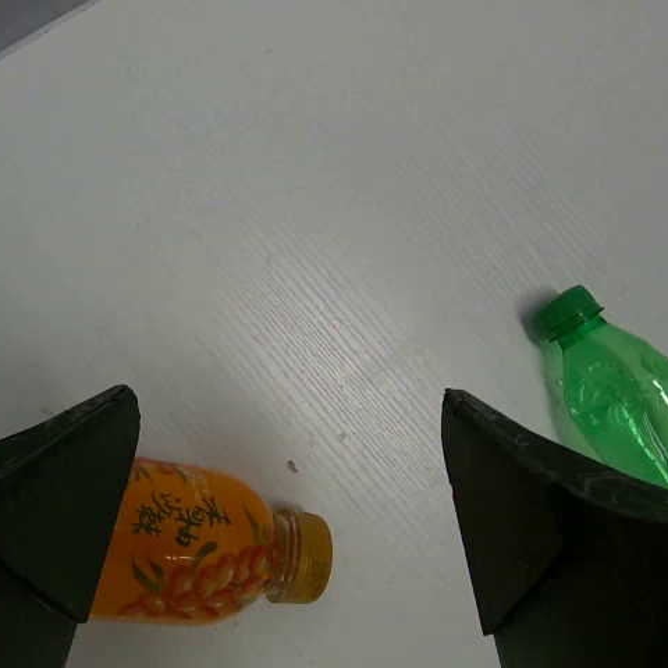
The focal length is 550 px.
the green bottle seen at [645, 411] forward separation from fingertips along the approach axis (m)	0.06
the green bottle seen at [645, 411] left-right offset from the gripper axis (m; count right as positive)	0.17
